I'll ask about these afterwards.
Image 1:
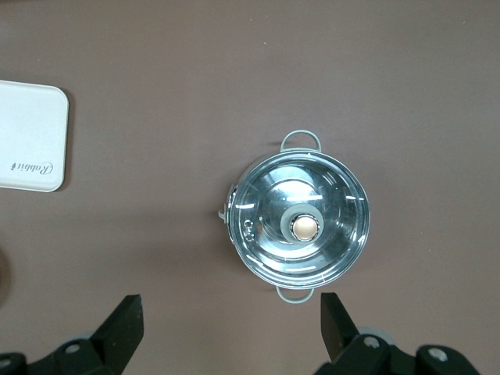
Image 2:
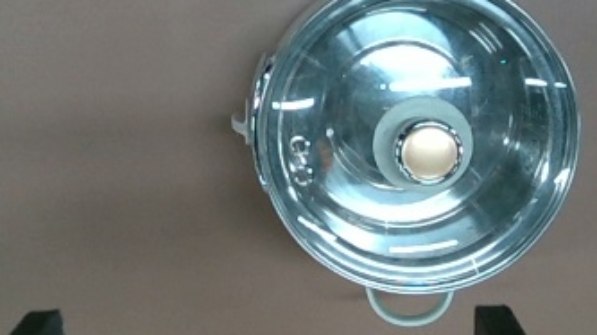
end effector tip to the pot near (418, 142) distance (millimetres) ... 310
